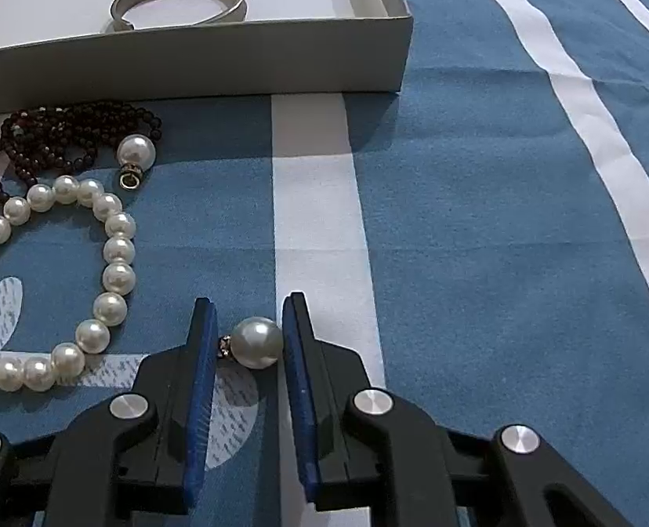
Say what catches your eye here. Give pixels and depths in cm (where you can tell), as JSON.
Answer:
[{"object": "white pearl necklace", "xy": [48, 279]}, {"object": "dark red bead strand", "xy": [63, 142]}, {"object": "large pearl", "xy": [257, 343], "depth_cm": 12.0}]

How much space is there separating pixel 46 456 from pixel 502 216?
5.79 inches

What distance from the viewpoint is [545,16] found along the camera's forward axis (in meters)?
0.236

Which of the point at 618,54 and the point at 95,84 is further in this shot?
the point at 618,54

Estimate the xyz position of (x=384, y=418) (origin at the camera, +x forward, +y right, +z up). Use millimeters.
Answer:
(75, 10, -25)

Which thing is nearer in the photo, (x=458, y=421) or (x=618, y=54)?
(x=458, y=421)

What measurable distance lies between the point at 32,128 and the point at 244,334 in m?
0.118

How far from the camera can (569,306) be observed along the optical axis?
0.462 ft

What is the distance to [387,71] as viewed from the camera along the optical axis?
0.569 ft

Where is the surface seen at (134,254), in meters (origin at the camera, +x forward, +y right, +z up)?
(0.139, -0.057, 0.002)

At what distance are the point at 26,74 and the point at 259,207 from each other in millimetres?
105

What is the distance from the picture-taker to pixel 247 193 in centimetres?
15.4

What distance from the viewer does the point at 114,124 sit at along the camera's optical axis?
6.32 inches

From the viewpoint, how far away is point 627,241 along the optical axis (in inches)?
6.11

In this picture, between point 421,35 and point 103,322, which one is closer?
point 103,322

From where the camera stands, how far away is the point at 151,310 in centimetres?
13.1

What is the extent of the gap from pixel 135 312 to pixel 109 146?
0.223 ft

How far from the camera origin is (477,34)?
215mm
